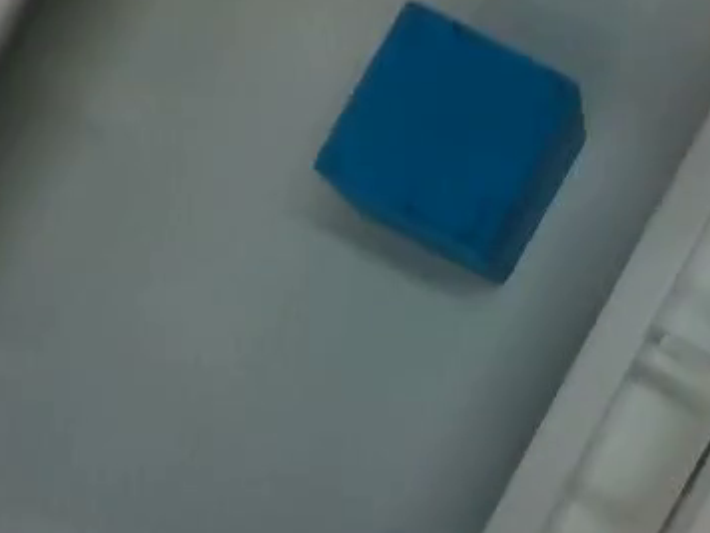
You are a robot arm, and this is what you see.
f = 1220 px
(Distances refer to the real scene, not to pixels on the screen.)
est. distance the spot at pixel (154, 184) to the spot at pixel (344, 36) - 2.9 inches
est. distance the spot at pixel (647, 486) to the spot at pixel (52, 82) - 8.9 inches
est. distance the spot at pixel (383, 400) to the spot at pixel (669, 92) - 4.7 inches
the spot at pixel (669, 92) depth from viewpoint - 13.6 inches
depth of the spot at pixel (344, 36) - 15.2 inches
